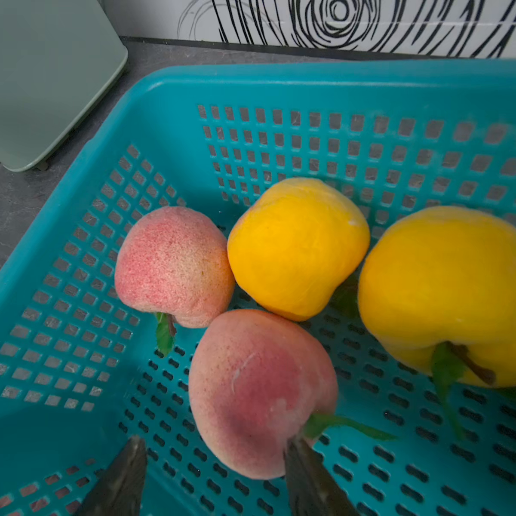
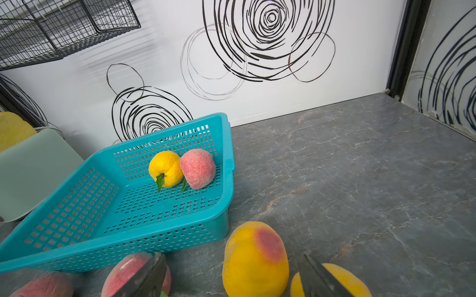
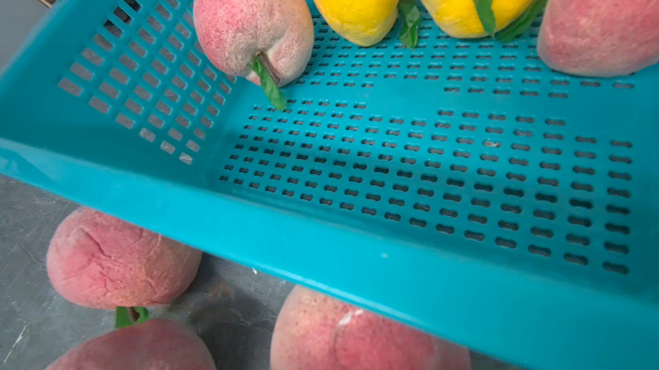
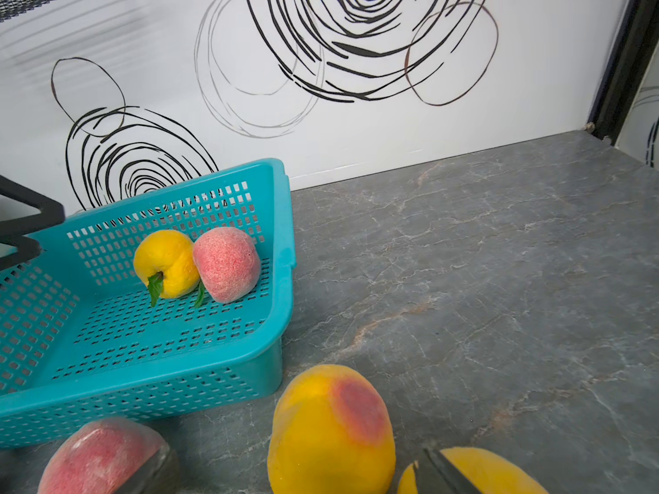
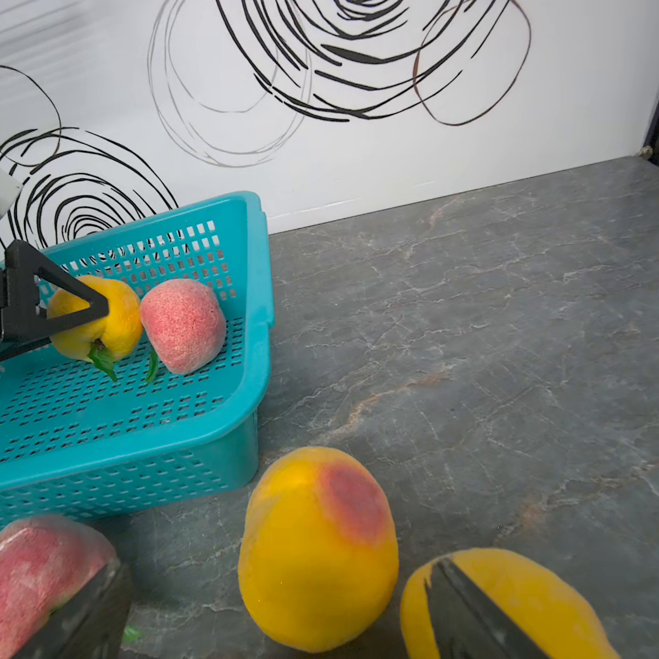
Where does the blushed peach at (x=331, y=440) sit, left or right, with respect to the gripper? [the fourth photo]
Right.
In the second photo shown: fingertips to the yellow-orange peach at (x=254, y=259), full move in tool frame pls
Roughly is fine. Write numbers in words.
One inch to the right, then three inches down, then two inches forward.
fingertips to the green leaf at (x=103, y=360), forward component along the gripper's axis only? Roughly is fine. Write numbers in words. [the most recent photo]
Nine inches.
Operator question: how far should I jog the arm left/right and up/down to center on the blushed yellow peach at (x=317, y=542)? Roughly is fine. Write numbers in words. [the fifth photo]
One inch to the right, then two inches down.
